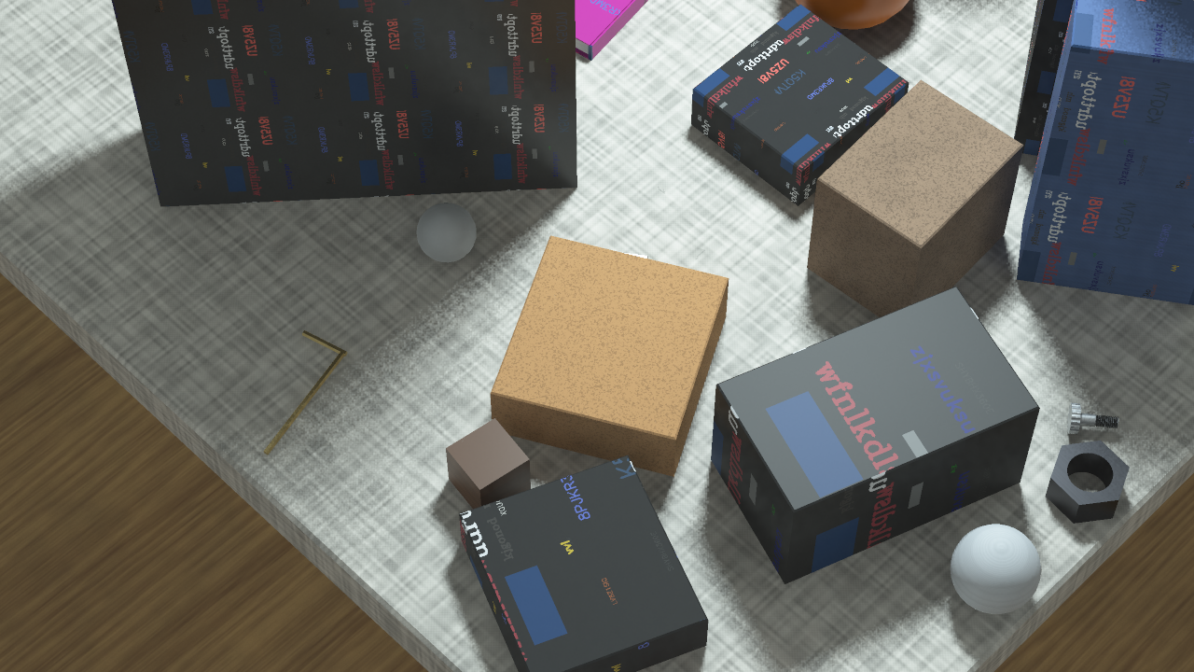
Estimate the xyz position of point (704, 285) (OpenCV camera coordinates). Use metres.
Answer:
(0.051, -0.024, 1.196)

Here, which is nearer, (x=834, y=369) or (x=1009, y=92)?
(x=834, y=369)

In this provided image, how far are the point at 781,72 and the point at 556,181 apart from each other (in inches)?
4.96

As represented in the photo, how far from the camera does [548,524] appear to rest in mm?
1133

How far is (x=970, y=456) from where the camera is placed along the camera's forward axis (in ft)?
3.699

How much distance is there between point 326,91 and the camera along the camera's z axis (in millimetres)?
1198

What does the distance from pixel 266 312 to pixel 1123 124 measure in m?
0.415

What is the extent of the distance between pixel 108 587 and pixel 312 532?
779 millimetres

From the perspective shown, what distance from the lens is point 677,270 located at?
1.201 metres

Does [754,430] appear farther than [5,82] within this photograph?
No

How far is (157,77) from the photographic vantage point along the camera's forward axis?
3.879 ft

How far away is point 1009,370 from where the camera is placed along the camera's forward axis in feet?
3.710

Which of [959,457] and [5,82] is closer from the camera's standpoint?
[959,457]

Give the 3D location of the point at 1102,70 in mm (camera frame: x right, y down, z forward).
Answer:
(220, -115, 1104)

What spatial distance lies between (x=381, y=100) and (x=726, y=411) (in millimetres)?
229

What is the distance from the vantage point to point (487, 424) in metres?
1.160

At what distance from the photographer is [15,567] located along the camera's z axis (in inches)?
75.03
